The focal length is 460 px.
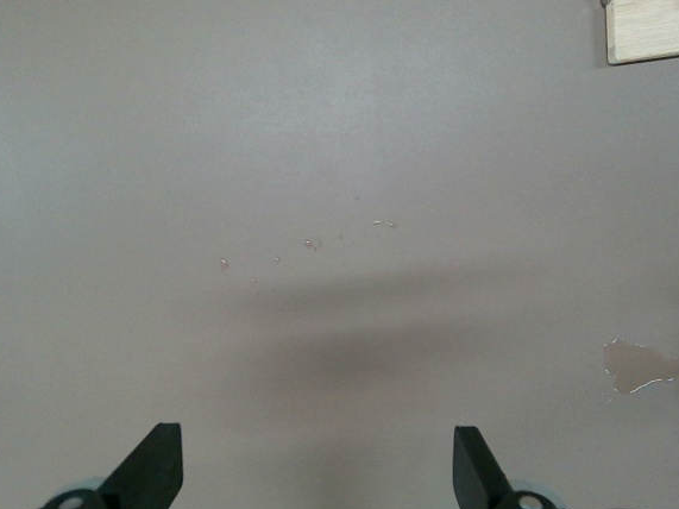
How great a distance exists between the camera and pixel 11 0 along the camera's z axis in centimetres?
51.3

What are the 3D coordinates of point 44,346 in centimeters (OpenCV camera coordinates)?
(-37.0, 11.6, 57.9)

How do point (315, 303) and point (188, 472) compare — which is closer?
point (315, 303)

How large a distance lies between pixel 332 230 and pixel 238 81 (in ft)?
0.639

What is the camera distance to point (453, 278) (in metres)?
0.538

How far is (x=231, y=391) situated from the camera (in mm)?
575

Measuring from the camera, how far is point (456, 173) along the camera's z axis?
1.700 ft

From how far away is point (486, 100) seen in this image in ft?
1.652

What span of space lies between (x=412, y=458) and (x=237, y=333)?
27.1 cm

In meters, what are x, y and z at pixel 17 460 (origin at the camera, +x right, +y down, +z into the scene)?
(-0.425, 0.272, 0.607)

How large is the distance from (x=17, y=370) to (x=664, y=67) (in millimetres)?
841

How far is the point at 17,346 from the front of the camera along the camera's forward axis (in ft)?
1.905

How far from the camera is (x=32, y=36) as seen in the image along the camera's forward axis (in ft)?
1.700

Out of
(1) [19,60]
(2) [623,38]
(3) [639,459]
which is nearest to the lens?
(2) [623,38]

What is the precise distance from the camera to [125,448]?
0.596m

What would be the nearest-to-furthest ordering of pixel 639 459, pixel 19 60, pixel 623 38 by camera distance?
pixel 623 38, pixel 19 60, pixel 639 459

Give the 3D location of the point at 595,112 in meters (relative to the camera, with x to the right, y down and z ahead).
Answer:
(0.280, -0.156, 0.499)

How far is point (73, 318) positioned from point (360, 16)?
49.2 cm

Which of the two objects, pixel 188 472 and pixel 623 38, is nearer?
pixel 623 38

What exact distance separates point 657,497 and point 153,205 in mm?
721

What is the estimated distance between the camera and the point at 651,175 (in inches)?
19.95

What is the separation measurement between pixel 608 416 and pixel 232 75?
1.977 ft
